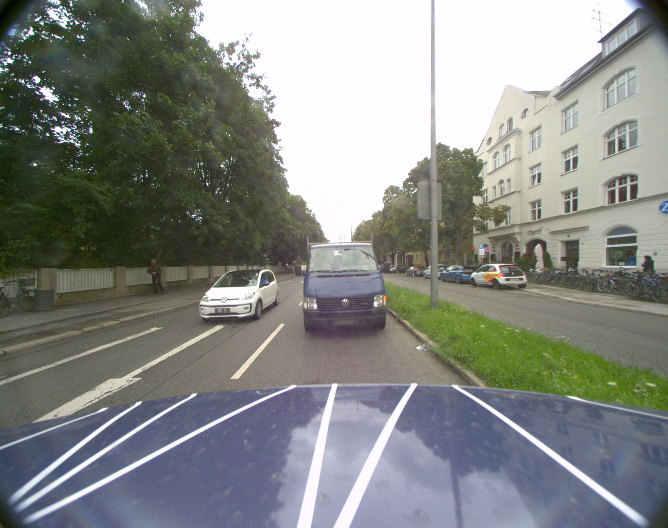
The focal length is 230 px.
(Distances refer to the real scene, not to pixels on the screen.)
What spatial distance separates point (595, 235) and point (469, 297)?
1468 centimetres

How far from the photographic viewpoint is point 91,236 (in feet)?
31.9

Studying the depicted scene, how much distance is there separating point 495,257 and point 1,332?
35.9 meters

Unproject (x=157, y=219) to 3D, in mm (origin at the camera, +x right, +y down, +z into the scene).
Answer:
(-8532, -2249, 11244)

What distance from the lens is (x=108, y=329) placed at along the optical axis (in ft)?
21.9

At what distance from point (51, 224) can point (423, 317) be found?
12.9 metres

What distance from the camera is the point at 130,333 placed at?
20.9 feet

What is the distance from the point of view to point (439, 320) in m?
5.42

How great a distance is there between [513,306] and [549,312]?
1.22 m

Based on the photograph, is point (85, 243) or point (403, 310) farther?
point (85, 243)

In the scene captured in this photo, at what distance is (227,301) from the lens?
642 cm

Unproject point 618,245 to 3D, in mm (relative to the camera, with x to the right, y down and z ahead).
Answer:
(21779, -1605, 18049)

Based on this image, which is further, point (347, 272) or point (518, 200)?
point (518, 200)

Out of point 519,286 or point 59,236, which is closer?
point 59,236

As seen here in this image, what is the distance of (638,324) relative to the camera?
257 inches

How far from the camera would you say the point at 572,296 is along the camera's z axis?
1129cm

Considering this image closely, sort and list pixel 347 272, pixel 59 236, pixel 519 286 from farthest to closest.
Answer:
pixel 519 286
pixel 59 236
pixel 347 272

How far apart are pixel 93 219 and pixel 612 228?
3050 centimetres

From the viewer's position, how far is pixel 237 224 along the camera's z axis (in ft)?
46.8

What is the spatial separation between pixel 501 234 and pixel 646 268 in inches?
574

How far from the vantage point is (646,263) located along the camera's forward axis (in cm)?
1310

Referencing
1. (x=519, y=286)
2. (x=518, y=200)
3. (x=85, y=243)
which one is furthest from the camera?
(x=518, y=200)

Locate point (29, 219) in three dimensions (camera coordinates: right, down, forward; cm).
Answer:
(-978, -151, 751)
